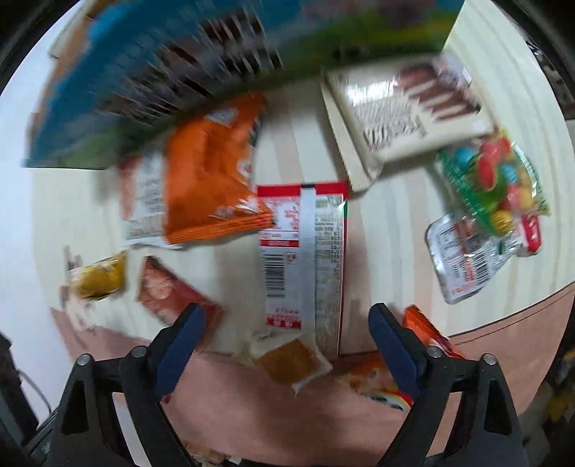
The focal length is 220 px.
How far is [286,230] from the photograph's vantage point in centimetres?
16.4

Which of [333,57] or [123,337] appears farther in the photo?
[123,337]

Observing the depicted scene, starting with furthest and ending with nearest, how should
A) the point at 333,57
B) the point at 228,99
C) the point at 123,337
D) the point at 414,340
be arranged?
the point at 123,337
the point at 228,99
the point at 333,57
the point at 414,340

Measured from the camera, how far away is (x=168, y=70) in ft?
0.284

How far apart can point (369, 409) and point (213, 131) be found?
0.296m

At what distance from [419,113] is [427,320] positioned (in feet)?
0.492

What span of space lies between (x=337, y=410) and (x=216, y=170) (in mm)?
253

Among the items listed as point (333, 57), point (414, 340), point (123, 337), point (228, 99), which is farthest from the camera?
point (123, 337)

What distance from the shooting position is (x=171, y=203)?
6.07 inches

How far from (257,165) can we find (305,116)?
2.17 inches

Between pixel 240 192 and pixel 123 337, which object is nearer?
pixel 240 192

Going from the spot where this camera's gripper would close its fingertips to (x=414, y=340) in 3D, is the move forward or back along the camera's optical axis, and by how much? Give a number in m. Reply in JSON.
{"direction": "back", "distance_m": 0.057}

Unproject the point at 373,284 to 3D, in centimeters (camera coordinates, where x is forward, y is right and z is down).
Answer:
(16.1, 6.8, 3.1)

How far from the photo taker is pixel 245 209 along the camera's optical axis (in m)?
0.151

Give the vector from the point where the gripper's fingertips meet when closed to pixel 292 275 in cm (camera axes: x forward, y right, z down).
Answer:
(4.2, 0.4, -1.2)

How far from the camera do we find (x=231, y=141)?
0.141m

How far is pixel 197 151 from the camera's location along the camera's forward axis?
5.45 inches

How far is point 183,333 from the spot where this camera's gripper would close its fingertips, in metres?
0.065

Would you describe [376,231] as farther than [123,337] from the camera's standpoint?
No

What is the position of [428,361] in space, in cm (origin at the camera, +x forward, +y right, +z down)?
(6.0, 5.2, 4.3)

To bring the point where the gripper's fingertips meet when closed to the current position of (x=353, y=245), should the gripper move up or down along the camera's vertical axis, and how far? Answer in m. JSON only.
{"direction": "up", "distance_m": 0.035}

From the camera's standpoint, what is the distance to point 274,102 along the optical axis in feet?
0.510

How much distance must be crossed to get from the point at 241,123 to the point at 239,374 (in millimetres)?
231

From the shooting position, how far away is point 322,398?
18.4 cm

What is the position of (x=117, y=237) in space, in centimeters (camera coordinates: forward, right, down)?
(22.7, -21.7, -0.8)

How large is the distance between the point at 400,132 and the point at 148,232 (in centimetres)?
21.7

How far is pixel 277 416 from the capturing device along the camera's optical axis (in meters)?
0.203
